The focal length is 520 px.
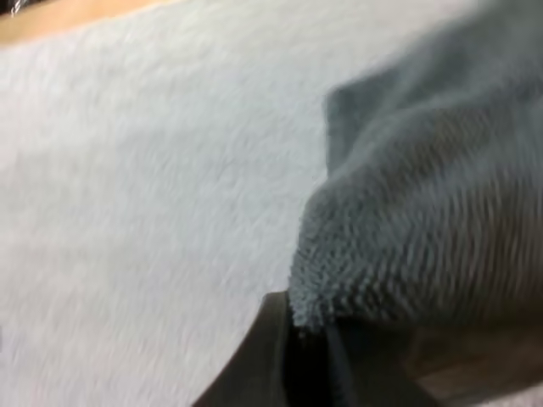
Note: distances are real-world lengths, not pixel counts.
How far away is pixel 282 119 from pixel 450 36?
12.3 centimetres

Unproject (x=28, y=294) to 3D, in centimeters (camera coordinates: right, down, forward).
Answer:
(-21.7, 7.3, 45.4)

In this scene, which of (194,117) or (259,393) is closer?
(259,393)

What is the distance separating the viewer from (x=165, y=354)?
0.365 m

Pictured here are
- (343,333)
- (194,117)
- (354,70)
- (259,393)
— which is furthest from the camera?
(194,117)

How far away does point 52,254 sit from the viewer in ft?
1.494

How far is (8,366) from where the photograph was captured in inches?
17.26

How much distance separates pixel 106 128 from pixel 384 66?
26.0 cm

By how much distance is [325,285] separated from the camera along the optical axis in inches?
4.38

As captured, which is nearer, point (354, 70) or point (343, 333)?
point (343, 333)

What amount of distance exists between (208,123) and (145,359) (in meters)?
0.185

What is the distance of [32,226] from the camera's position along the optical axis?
480mm

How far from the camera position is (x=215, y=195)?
0.385 metres

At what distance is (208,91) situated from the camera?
0.420m

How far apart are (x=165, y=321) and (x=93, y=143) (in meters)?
0.193

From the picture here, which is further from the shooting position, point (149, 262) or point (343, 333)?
point (149, 262)

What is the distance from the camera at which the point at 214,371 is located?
34.2 centimetres

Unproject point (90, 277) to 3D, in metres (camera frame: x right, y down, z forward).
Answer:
(-0.153, 0.054, 0.424)

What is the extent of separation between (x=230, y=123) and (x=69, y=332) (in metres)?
0.211

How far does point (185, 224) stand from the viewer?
391mm

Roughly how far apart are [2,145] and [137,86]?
186 millimetres

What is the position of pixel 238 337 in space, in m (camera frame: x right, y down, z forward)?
(-0.026, 0.083, 0.341)

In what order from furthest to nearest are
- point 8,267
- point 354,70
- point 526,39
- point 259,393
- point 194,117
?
point 8,267, point 194,117, point 354,70, point 526,39, point 259,393
